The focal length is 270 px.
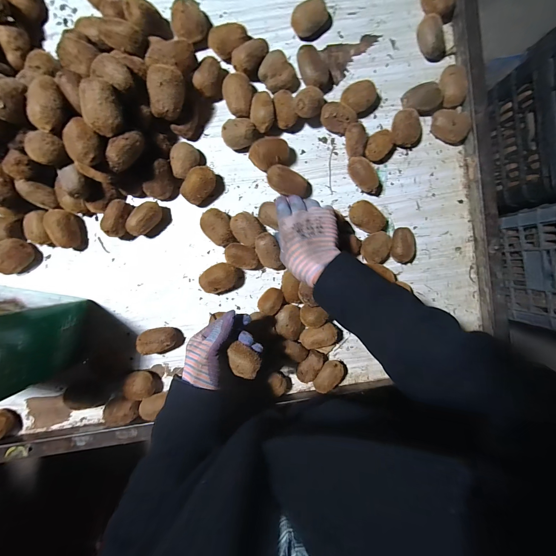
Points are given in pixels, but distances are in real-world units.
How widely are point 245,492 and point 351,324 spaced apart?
227 millimetres

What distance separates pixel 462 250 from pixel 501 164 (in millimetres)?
394

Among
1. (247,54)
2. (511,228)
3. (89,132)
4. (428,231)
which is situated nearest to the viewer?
(89,132)

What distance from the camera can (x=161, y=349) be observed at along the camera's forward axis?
19.17 inches

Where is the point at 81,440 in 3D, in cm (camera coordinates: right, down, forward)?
(-34.8, 28.8, 49.9)

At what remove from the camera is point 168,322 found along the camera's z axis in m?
0.514

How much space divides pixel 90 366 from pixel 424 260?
2.165 ft

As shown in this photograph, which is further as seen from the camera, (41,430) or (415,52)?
(41,430)

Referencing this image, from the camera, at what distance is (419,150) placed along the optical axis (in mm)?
491

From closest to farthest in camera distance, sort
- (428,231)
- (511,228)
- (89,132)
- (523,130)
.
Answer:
(89,132) → (428,231) → (523,130) → (511,228)

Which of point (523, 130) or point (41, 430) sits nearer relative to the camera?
point (41, 430)

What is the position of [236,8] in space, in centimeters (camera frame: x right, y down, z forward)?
(-7.3, -47.9, 46.8)

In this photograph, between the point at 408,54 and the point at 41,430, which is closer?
the point at 408,54

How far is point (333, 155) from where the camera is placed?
1.607ft

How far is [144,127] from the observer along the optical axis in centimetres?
43.7

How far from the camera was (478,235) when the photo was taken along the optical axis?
48.5cm

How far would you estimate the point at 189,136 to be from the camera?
470 millimetres

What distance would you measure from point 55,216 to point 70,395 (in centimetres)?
31.9

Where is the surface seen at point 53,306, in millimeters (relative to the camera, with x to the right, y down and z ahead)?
(-348, 44, 431)

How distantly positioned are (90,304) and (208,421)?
1.078ft

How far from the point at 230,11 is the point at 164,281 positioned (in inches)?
19.62

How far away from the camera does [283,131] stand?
0.483m

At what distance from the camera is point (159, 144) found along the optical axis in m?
0.448
